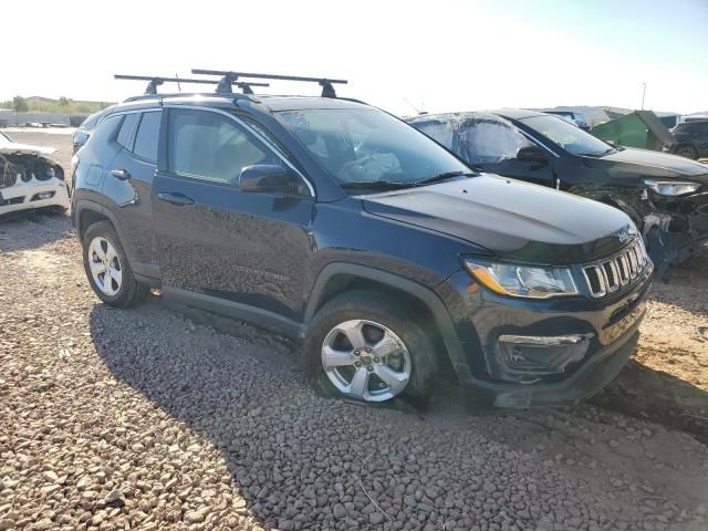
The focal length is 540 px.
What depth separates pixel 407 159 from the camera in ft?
11.9

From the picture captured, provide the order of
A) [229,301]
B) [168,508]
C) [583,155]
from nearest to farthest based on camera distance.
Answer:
[168,508] < [229,301] < [583,155]

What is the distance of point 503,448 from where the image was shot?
8.91ft

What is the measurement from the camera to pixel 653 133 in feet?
42.2

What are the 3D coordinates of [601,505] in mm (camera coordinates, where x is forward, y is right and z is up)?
(2342, 1072, -1038)

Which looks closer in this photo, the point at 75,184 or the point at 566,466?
the point at 566,466

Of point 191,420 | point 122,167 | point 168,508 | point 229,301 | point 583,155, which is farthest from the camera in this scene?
point 583,155

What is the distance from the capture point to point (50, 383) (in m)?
3.41

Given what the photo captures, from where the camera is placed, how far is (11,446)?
277 centimetres

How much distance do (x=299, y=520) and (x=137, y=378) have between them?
1.71 meters

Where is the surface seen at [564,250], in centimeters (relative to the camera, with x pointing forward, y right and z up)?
(250, 98, 7)

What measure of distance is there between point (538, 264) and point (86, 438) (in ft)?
8.02

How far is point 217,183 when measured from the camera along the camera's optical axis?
3545 millimetres

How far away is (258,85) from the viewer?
15.4ft

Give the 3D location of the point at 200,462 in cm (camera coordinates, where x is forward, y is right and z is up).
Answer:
(262, -74, -96)

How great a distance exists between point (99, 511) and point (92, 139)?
134 inches

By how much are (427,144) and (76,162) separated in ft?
10.2

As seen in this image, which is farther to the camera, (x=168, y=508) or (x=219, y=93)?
(x=219, y=93)

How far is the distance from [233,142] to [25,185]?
628 cm

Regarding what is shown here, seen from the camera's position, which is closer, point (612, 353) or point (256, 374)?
point (612, 353)

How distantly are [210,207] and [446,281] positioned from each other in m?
1.72

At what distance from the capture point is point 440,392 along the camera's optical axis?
321cm

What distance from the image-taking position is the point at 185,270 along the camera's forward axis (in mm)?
3770
